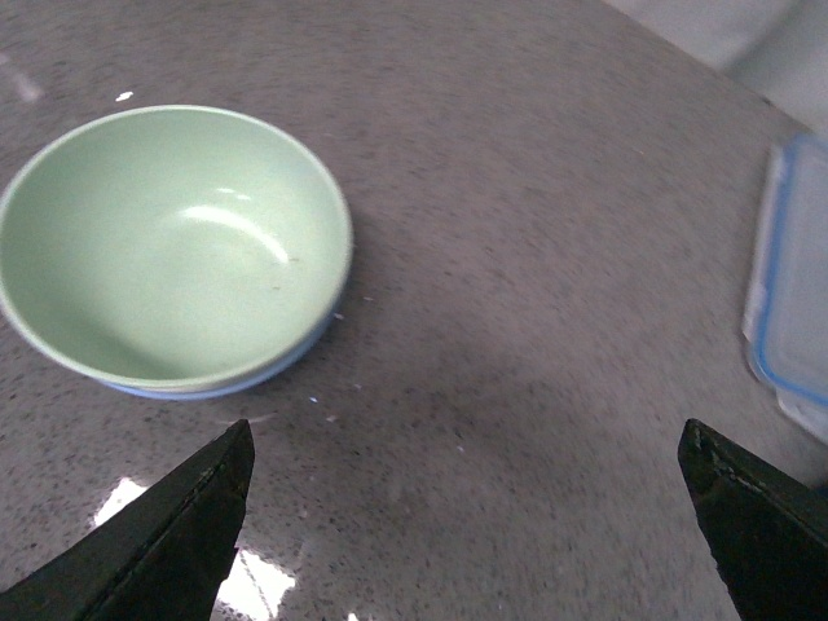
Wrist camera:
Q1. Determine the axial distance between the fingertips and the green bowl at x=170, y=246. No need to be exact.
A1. Approx. 17 centimeters.

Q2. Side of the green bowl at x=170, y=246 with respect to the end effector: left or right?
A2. I'm going with left.

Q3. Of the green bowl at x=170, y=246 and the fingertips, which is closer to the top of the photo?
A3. The green bowl at x=170, y=246 is nearer the top of the photo than the fingertips.

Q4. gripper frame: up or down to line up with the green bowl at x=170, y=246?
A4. You'd move down.

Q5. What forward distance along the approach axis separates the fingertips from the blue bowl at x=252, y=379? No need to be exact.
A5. 9 centimeters more.

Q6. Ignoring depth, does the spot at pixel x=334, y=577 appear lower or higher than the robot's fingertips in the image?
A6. The spot at pixel x=334, y=577 is lower in the image.

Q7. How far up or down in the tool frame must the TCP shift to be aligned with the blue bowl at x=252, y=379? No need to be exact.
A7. It's 6 centimeters down.

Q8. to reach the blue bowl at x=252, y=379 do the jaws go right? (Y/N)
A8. N

